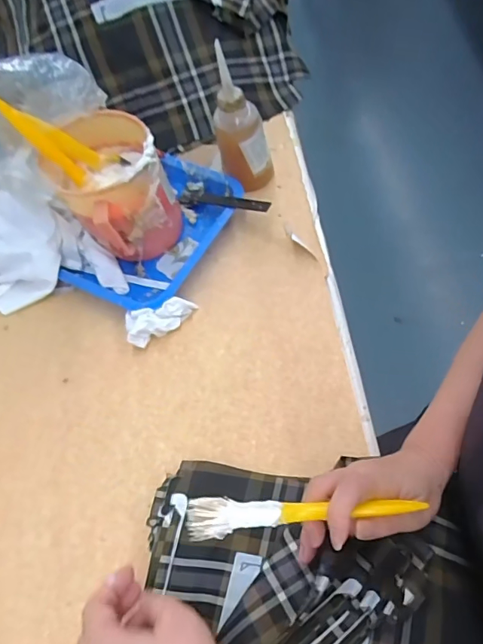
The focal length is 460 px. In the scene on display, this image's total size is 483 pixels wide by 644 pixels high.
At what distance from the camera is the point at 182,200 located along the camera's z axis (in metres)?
0.663

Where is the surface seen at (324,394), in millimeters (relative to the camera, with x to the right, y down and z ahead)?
(91, 81, 477)

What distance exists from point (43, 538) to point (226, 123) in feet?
1.630

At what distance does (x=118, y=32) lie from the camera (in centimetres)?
73.6

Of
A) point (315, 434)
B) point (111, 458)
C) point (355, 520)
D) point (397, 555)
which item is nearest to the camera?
point (355, 520)

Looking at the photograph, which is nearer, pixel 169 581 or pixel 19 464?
pixel 169 581

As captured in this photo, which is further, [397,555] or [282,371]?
[282,371]

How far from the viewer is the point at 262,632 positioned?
1.096 ft

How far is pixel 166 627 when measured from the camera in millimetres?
289

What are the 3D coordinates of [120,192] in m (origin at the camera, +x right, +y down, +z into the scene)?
(-0.117, -0.127, 0.542)

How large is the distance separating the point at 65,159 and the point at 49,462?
1.072ft

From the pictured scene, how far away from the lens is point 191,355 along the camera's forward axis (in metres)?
0.550

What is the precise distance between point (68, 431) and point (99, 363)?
8.3cm

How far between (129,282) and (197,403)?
0.193 metres

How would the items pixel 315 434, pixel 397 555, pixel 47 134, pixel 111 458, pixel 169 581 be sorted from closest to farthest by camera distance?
1. pixel 397 555
2. pixel 169 581
3. pixel 315 434
4. pixel 111 458
5. pixel 47 134

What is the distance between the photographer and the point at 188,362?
54.8cm

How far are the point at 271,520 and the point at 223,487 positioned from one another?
133mm

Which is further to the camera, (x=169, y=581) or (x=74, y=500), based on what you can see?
(x=74, y=500)

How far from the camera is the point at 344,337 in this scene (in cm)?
50.6

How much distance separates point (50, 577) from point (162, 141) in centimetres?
58.2

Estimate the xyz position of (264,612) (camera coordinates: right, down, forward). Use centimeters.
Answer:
(1.9, 23.3, 34.3)

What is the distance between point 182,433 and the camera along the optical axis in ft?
1.641

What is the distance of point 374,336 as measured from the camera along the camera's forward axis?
7.469 feet
